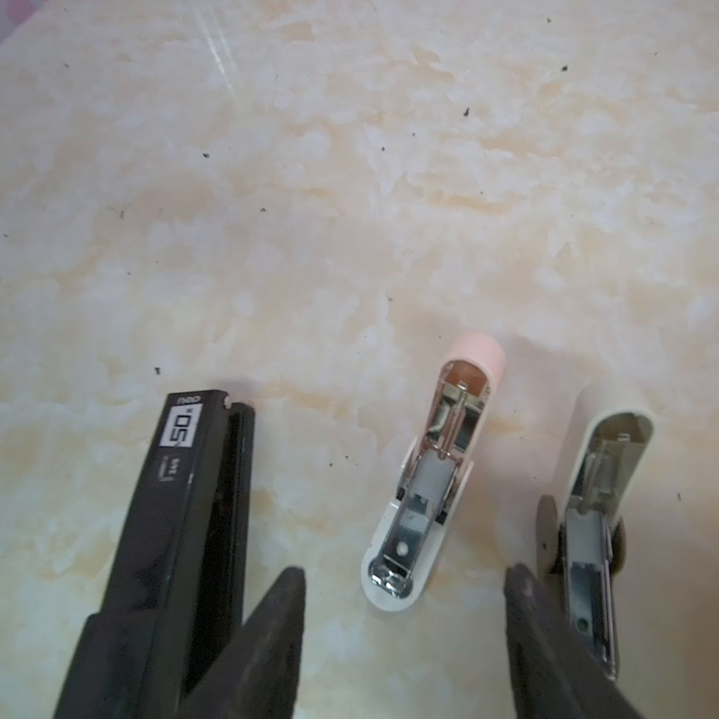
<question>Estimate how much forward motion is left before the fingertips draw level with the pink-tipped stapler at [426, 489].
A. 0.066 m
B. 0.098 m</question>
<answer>A</answer>
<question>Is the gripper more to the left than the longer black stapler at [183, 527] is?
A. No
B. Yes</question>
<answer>A</answer>
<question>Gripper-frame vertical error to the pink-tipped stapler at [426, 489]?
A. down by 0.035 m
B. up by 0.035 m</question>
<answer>A</answer>
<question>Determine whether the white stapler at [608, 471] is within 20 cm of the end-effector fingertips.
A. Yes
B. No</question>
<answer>A</answer>
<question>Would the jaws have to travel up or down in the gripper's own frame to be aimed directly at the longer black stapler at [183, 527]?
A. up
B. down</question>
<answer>B</answer>
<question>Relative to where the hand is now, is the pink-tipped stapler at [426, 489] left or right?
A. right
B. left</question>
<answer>A</answer>
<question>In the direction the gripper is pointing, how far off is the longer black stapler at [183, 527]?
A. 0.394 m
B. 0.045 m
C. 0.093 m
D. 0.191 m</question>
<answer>B</answer>
